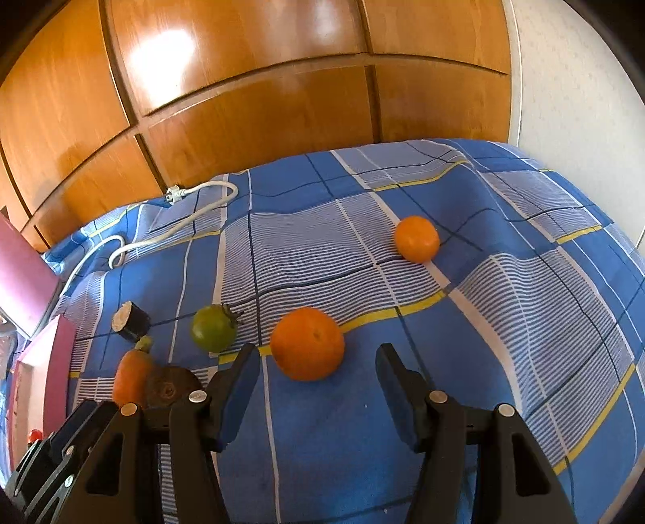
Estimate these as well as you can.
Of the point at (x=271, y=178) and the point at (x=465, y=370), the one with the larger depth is the point at (x=271, y=178).
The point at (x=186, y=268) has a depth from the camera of 228 millimeters.
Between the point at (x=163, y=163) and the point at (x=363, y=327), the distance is 411 millimeters.
